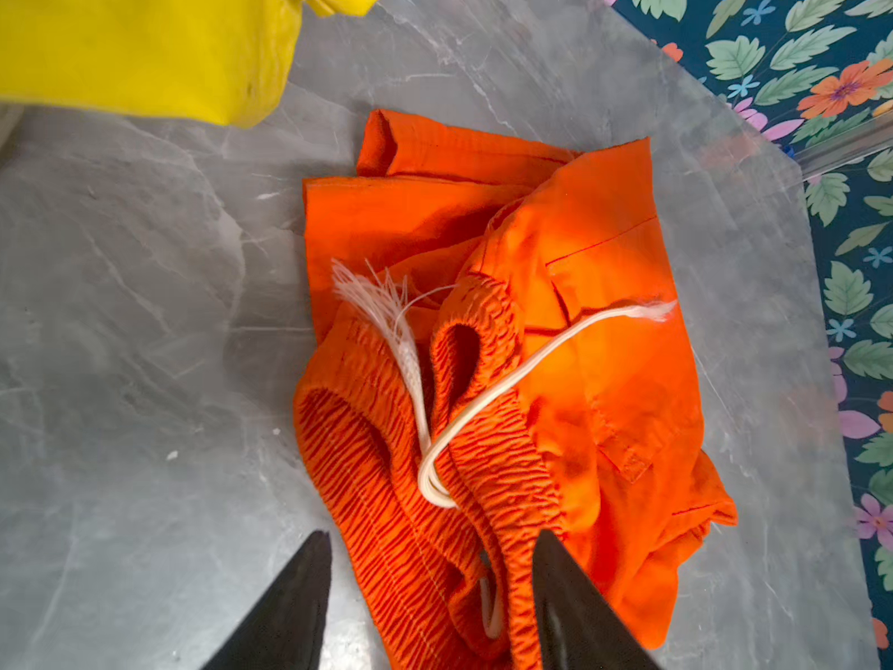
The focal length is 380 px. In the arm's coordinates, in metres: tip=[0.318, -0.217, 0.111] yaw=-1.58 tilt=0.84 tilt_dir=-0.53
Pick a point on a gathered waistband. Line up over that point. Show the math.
Gathered waistband: pixel (378, 463)
Spot straight below the gripper: (350, 510)
Offset right in the picture ≈ 0.009 m
Offset up in the picture ≈ 0.017 m
Picture right, in the arm's axes = (cos(yaw), sin(yaw)) = (cos(-1.58), sin(-1.58)) = (-0.009, -1.000)
Picture up, in the arm's axes = (-sin(yaw), cos(yaw)) = (1.000, -0.009)
Move = offset right * picture right + offset up * picture up = 0.009 * (-0.009, -1.000) + 0.017 * (1.000, -0.009) = (0.017, -0.009) m
Goal = tip + move = (0.318, -0.217) + (0.017, -0.009) = (0.335, -0.226) m
Length of the move = sqrt(0.017^2 + (-0.009)^2) = 0.019 m
Lined up to begin with (within 0.02 m)? 0.019 < 0.02, so yes
